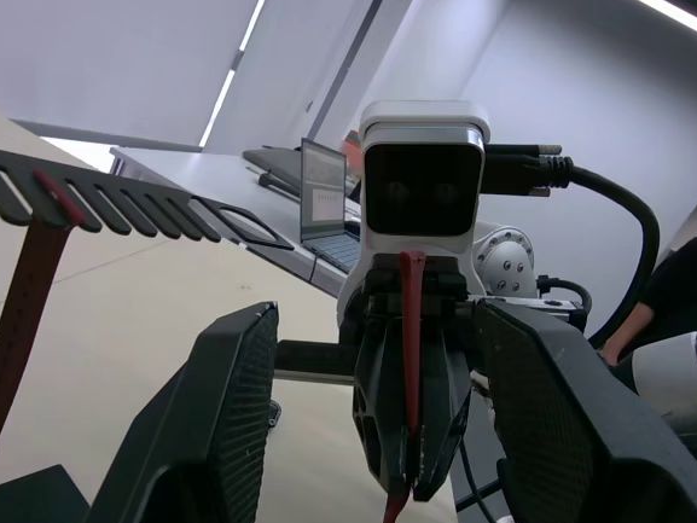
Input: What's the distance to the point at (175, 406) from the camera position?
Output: 2.5 in.
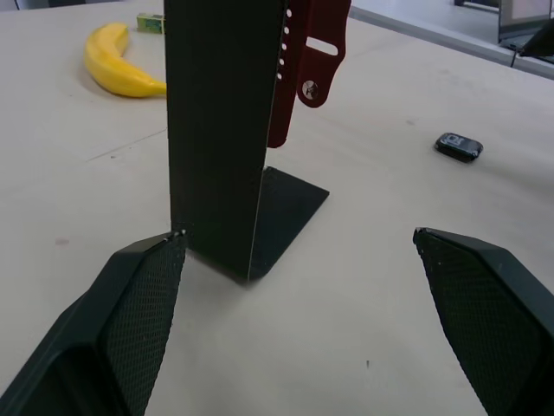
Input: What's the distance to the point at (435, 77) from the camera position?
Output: 19.5 in.
